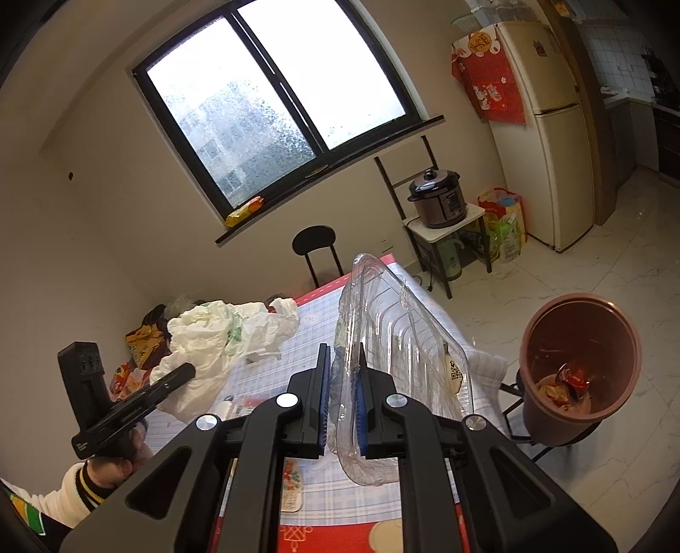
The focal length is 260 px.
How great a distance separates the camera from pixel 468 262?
1.590 m

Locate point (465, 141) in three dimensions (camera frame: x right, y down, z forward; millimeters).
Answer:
(830, -924, 1379)

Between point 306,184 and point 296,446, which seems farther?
point 306,184

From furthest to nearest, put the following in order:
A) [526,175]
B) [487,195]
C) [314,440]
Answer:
[487,195] > [526,175] > [314,440]

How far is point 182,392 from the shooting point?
8.83 inches

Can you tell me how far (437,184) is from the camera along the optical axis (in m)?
1.140

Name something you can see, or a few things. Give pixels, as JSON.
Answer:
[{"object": "brown trash bin", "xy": [582, 370]}, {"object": "clear plastic tray", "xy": [400, 336]}]

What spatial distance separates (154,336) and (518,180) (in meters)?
2.401

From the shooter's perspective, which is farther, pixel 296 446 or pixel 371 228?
pixel 371 228

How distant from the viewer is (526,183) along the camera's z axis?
3.946 ft

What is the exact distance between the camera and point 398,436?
0.203 ft

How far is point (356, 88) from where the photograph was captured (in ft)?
4.234

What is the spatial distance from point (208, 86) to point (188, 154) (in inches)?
17.94

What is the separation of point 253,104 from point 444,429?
66.63 inches

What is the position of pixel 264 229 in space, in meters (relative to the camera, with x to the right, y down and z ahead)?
(-0.436, -0.315, 1.472)

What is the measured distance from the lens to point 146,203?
4.083 feet

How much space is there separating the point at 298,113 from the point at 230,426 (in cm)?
162.5

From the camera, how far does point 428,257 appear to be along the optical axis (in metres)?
1.544
